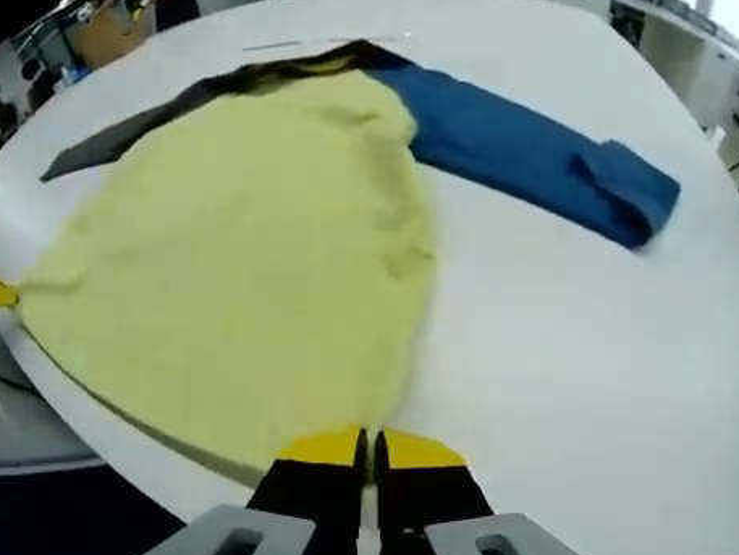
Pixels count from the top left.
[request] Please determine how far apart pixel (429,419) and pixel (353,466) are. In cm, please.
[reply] 7.5
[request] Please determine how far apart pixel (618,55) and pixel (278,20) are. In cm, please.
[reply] 66.9
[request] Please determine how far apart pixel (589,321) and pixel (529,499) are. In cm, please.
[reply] 10.1
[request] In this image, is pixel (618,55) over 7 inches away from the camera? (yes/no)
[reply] Yes.
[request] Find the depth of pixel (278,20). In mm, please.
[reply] 576
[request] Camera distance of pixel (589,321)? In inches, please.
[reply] 6.4
